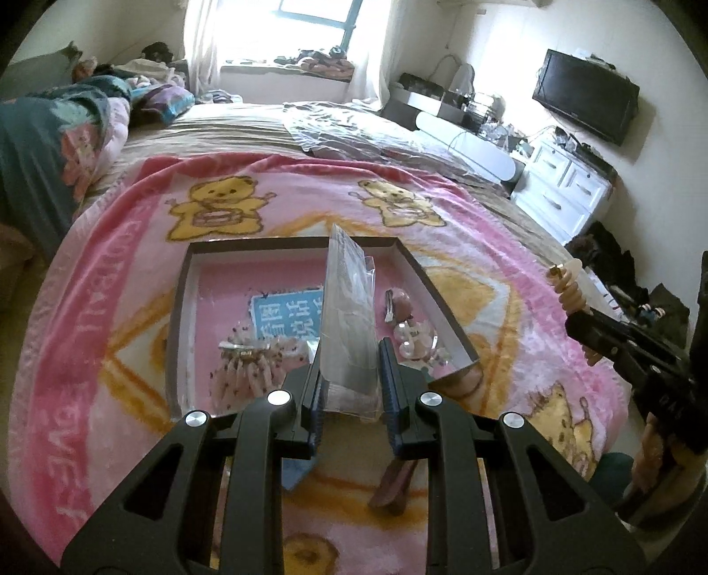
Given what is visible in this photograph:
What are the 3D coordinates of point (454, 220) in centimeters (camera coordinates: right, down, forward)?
(23.6, -14.2, 59.5)

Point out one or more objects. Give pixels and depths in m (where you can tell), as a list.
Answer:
- pink bear-printed fleece blanket (110,309)
- bright curtained window (309,26)
- shallow dark-rimmed cardboard box lid (291,242): 0.355 m

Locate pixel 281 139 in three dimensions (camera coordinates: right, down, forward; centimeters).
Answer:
(-23.4, -46.6, 78.4)

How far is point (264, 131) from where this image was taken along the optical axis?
0.824 meters

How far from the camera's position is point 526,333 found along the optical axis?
375 mm

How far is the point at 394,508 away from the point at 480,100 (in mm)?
2619

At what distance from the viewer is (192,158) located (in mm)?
485

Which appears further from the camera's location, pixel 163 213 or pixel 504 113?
pixel 504 113

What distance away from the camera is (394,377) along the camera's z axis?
0.294 ft

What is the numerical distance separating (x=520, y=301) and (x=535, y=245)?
1.142ft

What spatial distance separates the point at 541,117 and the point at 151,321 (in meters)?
2.301

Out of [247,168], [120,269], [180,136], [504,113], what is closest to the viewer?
[120,269]

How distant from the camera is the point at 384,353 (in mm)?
107

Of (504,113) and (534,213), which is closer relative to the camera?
(534,213)

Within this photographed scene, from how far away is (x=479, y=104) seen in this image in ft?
5.914

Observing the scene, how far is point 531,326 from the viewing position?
390mm

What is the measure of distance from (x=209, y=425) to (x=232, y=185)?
1.695 feet

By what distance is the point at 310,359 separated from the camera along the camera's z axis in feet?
0.839
